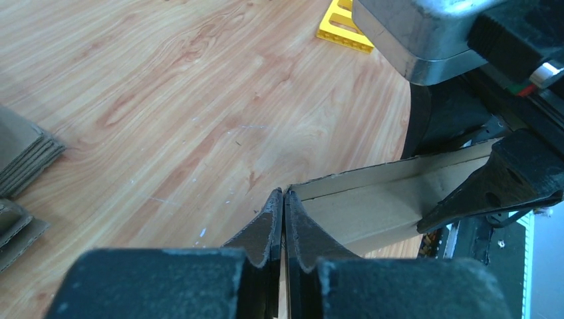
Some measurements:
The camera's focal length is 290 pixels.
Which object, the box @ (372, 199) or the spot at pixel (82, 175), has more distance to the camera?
the spot at pixel (82, 175)

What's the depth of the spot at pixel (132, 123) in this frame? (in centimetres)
29.9 centimetres

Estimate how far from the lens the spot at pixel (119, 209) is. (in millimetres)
258 millimetres

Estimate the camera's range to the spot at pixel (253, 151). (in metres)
0.326 metres

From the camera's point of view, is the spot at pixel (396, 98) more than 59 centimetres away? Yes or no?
no

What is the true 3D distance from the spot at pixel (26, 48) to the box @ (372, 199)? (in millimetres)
380 millimetres

